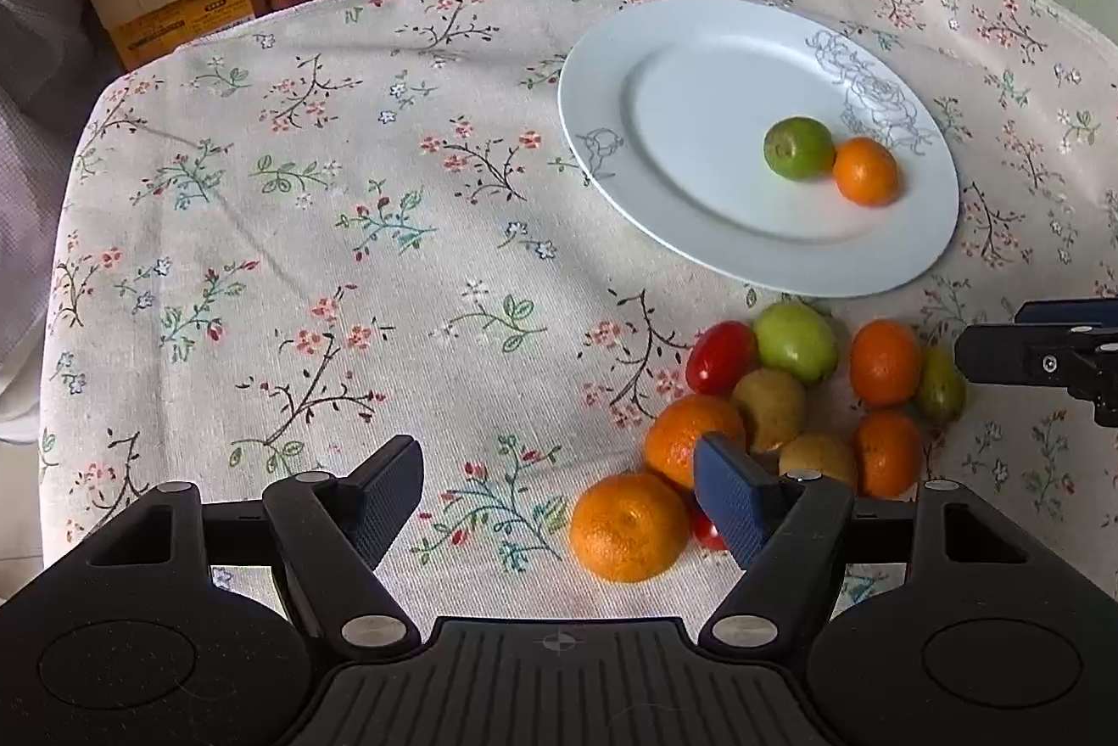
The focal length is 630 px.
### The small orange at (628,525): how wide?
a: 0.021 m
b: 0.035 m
b

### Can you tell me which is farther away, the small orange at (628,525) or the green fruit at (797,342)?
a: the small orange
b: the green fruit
b

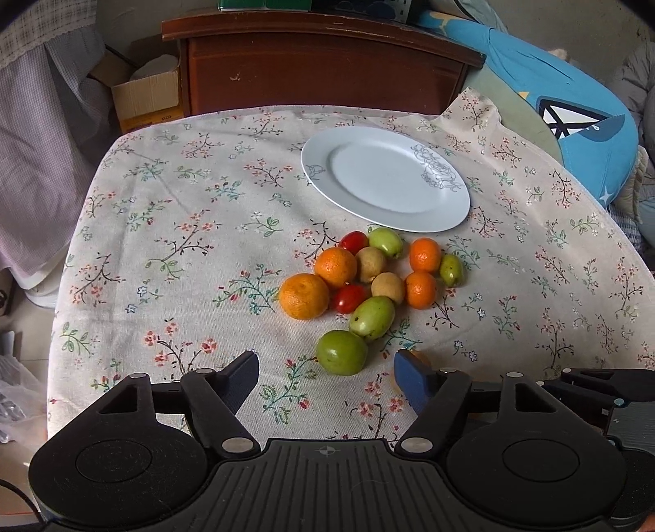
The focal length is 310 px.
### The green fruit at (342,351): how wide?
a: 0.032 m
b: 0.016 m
a

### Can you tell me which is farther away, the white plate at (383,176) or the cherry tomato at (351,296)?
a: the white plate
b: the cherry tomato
a

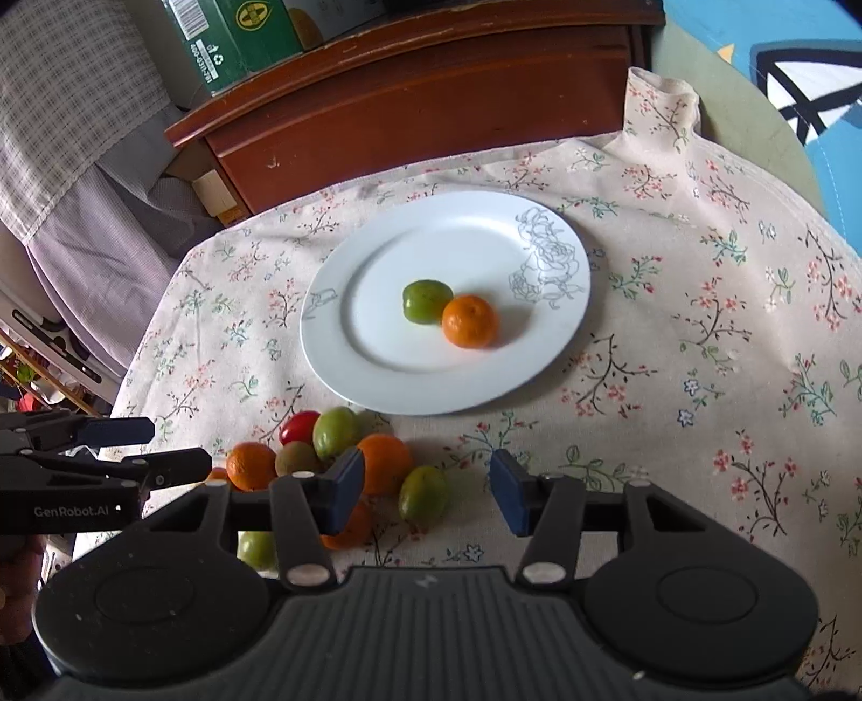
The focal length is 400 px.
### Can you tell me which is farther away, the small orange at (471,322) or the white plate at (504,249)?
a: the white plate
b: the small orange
a

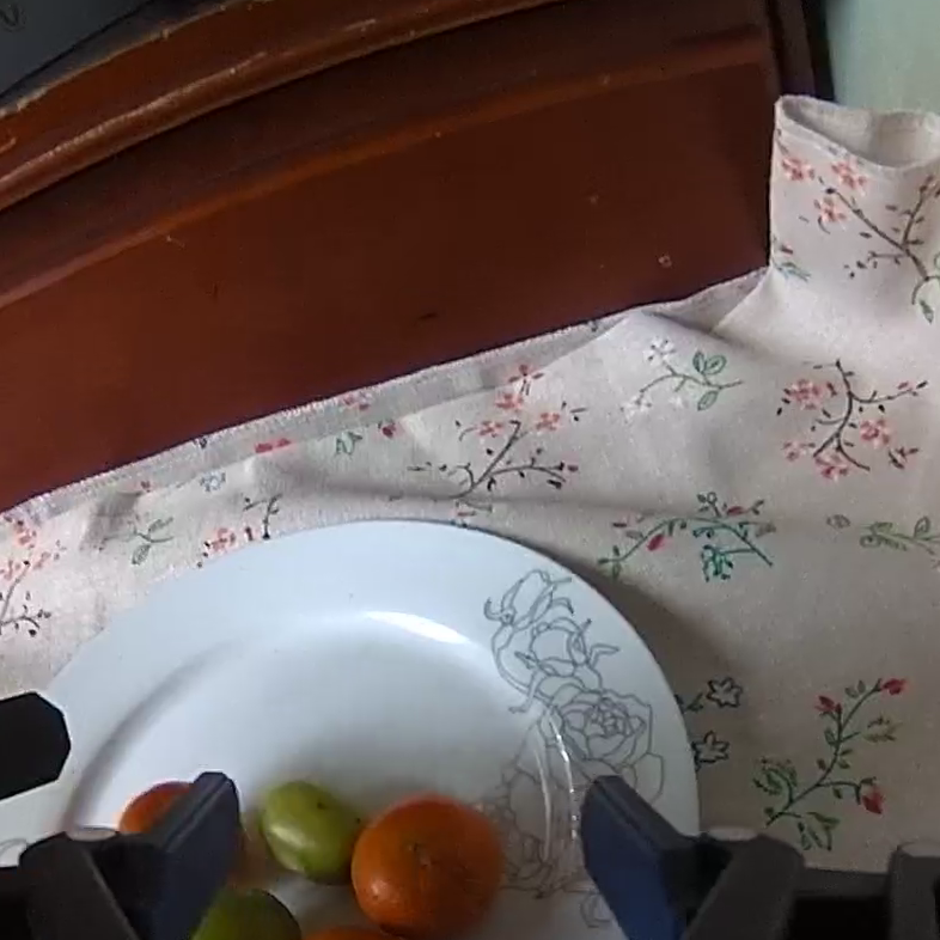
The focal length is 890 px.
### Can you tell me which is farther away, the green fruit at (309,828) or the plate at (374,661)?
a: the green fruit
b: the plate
b

